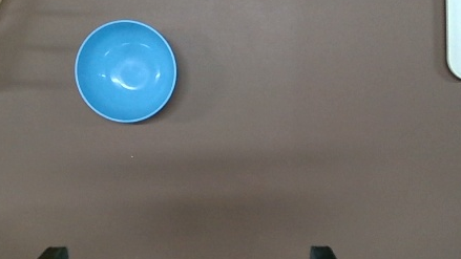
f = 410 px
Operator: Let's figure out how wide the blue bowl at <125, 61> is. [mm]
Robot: roughly 134 millimetres
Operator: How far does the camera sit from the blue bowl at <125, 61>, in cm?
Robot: roughly 56.8 centimetres
